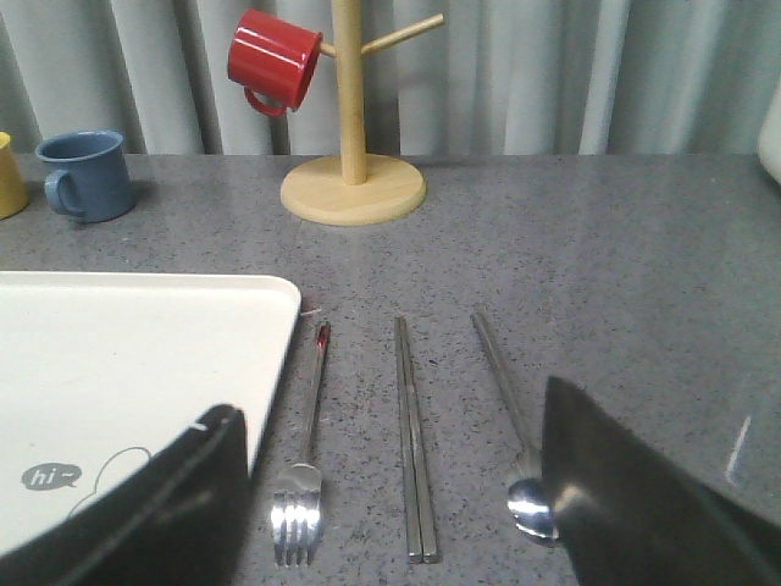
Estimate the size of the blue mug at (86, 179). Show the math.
True size ~ 9.2 cm
Edges: (77, 132), (94, 221)
Size in the image = sqrt((94 - 77)**2 + (221 - 132)**2) = 91 px
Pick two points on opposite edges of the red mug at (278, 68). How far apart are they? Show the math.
True size ~ 7.3 cm
Edges: (229, 50), (310, 80)
Size in the image = sqrt((310 - 229)**2 + (80 - 50)**2) = 86 px
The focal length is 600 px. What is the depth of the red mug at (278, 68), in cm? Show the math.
Depth = focal length * true size / size in the image = 600 * 7.3 / 86 = 50.9 cm
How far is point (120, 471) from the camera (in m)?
0.33
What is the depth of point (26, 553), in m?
0.07
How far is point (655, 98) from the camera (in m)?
0.68
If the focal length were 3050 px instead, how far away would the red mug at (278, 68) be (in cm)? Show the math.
Depth = focal length * true size / size in the image = 3050 * 7.3 / 86 = 258.9 cm
